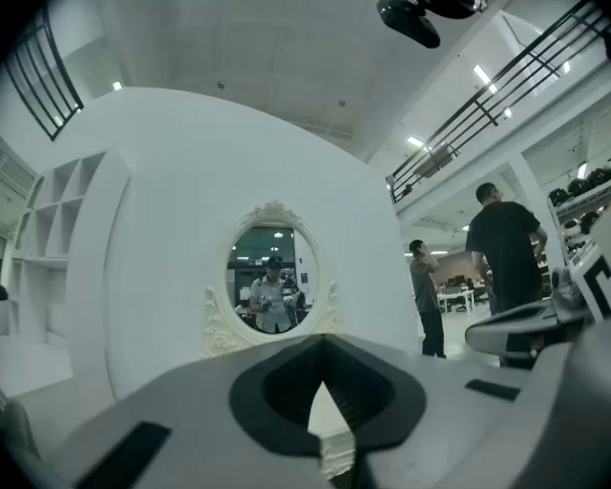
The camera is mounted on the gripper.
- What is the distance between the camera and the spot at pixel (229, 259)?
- 71.3cm.
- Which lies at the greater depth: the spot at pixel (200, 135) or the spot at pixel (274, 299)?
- The spot at pixel (200, 135).
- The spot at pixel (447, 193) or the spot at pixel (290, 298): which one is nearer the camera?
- The spot at pixel (290, 298).
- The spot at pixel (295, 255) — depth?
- 81.1cm.
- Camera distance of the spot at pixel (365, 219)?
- 100.4cm.
